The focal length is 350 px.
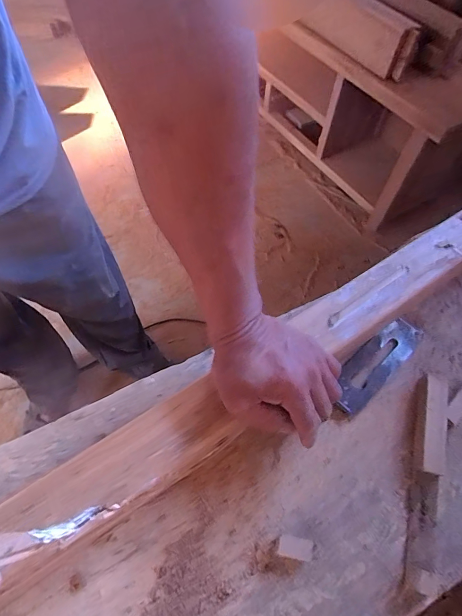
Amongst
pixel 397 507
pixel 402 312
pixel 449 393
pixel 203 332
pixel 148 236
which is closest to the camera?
pixel 397 507

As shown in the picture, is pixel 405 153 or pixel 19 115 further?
pixel 405 153

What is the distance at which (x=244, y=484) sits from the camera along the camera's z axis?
343 mm

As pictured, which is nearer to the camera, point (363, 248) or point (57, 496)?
point (57, 496)

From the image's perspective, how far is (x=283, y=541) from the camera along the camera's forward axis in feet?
1.03

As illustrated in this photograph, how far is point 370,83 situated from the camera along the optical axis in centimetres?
133.7

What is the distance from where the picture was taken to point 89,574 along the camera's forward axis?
0.30 meters

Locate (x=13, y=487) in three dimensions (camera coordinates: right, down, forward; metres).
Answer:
(-0.210, 0.173, 0.341)

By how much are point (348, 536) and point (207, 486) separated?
13.8cm

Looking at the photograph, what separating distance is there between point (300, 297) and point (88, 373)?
2.576 feet

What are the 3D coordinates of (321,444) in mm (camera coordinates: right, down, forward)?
(93, 141, 364)

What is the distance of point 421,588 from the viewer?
11.48 inches

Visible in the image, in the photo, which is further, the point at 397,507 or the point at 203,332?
the point at 203,332

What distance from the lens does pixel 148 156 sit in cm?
21.3

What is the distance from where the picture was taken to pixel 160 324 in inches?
48.63

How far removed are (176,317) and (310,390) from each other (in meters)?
0.97

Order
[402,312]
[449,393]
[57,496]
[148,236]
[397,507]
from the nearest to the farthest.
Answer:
1. [57,496]
2. [397,507]
3. [449,393]
4. [402,312]
5. [148,236]

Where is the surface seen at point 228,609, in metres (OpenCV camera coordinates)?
(-0.002, 0.252, 0.295)

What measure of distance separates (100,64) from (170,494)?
34.2cm

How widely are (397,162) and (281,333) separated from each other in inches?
56.48

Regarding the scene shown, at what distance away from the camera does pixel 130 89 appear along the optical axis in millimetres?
190

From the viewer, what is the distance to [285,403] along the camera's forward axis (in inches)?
11.85

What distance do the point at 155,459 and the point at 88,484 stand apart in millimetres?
57
